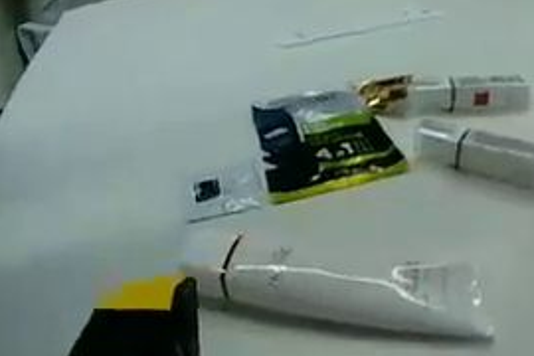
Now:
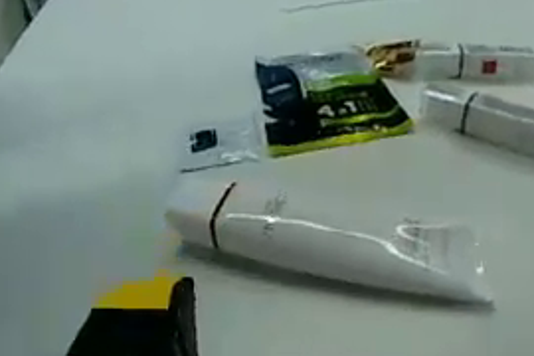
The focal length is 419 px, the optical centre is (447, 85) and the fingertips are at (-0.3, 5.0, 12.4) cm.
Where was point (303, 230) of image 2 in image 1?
[309, 277]
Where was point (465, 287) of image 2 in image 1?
[465, 324]
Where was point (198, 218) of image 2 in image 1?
[209, 271]
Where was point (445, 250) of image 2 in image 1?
[445, 288]
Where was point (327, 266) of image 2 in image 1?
[333, 310]
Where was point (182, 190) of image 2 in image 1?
[191, 242]
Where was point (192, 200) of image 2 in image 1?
[201, 252]
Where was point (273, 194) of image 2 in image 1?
[279, 244]
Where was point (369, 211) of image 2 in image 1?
[371, 255]
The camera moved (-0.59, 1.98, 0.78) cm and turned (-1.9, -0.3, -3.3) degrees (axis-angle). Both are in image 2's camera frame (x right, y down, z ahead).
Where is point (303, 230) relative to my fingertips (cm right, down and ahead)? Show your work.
Same point in image 1: (309, 277)
Lens distortion: too large to triangulate
Depth ≈ 20.4 cm
Right of the camera ≈ -7.6 cm
Down from the camera ≈ 7.7 cm
Offset = (right, down, depth) − fingertips = (-7.6, 7.7, 20.4) − (-0.3, 5.0, 12.4) = (-7.3, 2.7, 8.0) cm
Between the fingers? no
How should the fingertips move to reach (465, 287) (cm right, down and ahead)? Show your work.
Same point in image 1: (465, 324)
Lens distortion: too large to triangulate
Depth ≈ 20.5 cm
Right of the camera ≈ 1.0 cm
Down from the camera ≈ 10.8 cm
Offset = (right, down, depth) − fingertips = (1.0, 10.8, 20.5) − (-0.3, 5.0, 12.4) = (1.3, 5.8, 8.1) cm
Between the fingers? no
